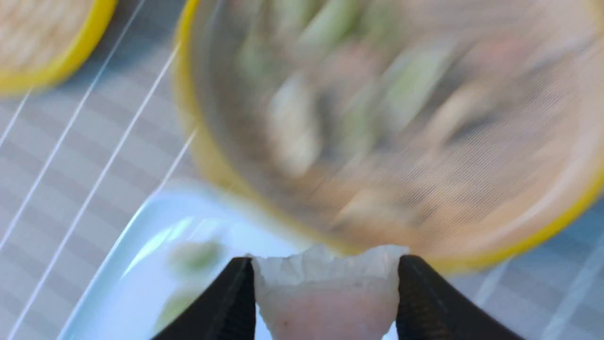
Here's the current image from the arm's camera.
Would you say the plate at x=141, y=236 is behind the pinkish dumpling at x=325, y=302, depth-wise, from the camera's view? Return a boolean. True
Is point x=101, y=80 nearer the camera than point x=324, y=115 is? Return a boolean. False
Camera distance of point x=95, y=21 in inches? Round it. 12 inches
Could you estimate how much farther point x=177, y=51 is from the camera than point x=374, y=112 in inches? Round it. 3 inches
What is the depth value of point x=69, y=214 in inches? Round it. 13 inches
